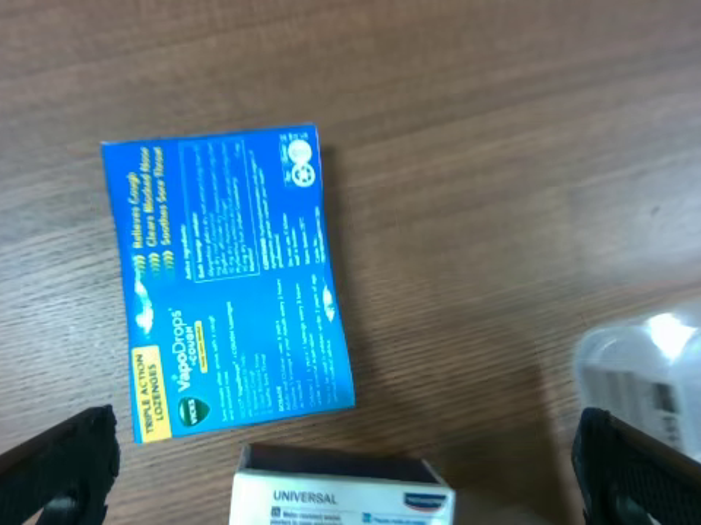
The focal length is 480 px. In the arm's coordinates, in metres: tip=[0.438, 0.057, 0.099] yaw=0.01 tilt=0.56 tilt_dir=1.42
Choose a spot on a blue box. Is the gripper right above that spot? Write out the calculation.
Blue box: pixel (231, 285)
Spot straight below the gripper: (324, 374)
Gap right in the picture ≈ -0.036 m
Gap up in the picture ≈ 0.033 m
Picture right, in the arm's axes = (cos(yaw), sin(yaw)) = (cos(0.01), sin(0.01)) = (1.000, 0.010)
Picture up, in the arm's axes = (-sin(yaw), cos(yaw)) = (-0.010, 1.000)
Move = gap right × picture right + gap up × picture up = -0.036 × (1.000, 0.010) + 0.033 × (-0.010, 1.000) = (-0.036, 0.033) m
Target = tip + move = (0.438, 0.057) + (-0.036, 0.033) = (0.402, 0.090) m
Distance to move = √((-0.036)² + 0.033²) = 0.049 m
Lined up (within 0.02 m)? 0.049 ≥ 0.02, so no
